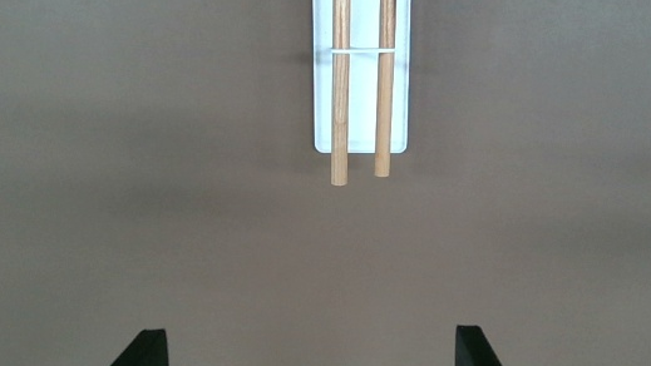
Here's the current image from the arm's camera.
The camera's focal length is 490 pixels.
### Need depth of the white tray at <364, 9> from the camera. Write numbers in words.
Fifty-three centimetres.

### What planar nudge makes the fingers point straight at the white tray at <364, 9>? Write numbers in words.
Right by three centimetres, up by nineteen centimetres.

